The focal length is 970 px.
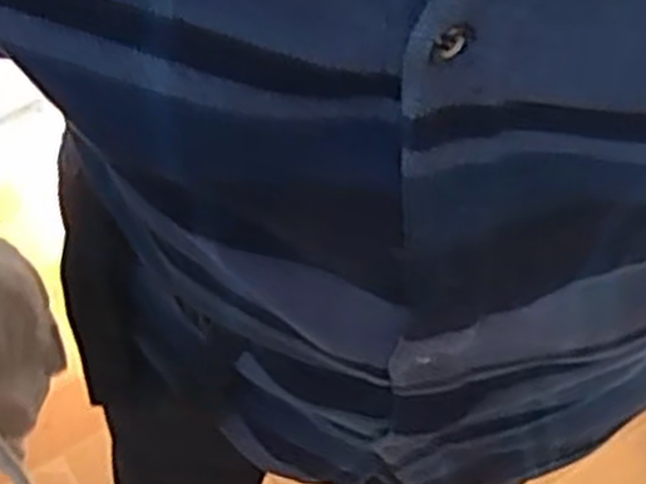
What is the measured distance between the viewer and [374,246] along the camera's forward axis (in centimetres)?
30.4

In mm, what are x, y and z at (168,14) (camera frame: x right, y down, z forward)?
(-42, -62, 262)

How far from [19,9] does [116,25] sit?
0.033 metres

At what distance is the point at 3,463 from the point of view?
0.714 meters

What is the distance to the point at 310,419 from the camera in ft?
1.705

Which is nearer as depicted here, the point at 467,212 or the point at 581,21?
the point at 581,21

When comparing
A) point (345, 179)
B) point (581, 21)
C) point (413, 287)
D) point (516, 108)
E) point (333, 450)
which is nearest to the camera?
point (581, 21)

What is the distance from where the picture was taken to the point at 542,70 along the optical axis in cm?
24.3

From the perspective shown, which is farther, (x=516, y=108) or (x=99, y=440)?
(x=99, y=440)

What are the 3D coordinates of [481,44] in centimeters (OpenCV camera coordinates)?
(3.7, -4.7, 23.4)

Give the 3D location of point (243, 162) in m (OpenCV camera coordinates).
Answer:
(-0.023, -0.023, 0.284)

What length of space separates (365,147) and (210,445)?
442 mm

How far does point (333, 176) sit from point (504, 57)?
64 mm

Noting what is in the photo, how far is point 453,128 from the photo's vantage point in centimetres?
25.7

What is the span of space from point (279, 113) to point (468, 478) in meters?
0.376

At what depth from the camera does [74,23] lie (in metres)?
0.274

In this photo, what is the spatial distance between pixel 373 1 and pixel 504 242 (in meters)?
0.102

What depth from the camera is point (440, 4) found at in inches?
8.51

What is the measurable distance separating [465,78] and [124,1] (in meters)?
0.096

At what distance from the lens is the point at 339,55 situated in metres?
0.250

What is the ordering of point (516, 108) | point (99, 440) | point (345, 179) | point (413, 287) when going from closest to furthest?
point (516, 108)
point (345, 179)
point (413, 287)
point (99, 440)

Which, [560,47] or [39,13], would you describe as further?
[39,13]

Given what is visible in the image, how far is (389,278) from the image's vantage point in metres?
0.316
